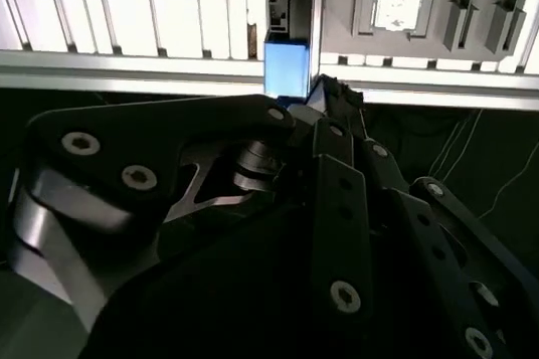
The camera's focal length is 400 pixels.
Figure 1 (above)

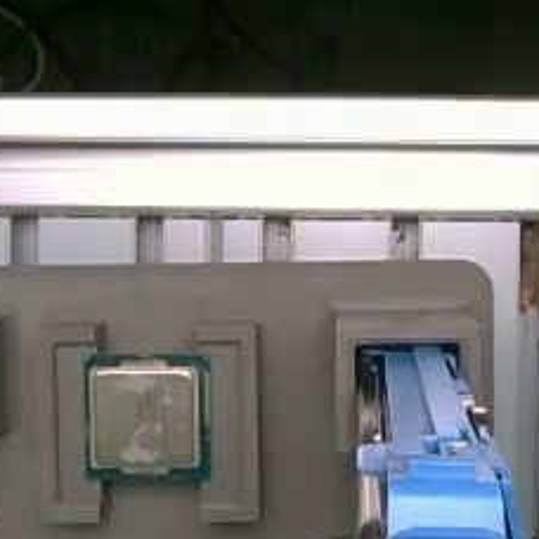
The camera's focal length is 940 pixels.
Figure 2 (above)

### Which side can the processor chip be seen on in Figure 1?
Right.

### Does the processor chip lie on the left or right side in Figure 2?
Left.

